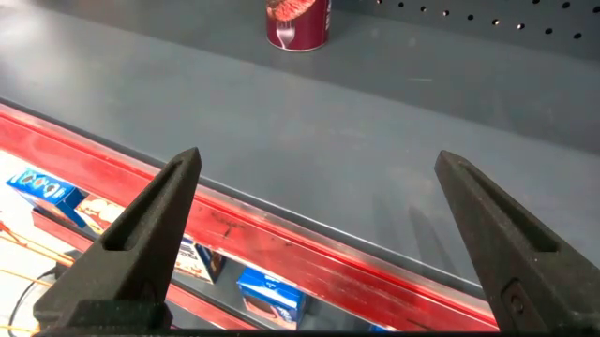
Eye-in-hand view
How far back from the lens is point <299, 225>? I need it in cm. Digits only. 16.5
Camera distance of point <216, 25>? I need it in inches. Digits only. 11.5
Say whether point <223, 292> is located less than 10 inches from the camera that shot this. no
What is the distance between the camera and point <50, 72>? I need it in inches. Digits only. 9.9
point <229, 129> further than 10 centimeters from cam yes
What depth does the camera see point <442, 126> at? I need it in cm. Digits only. 20.6
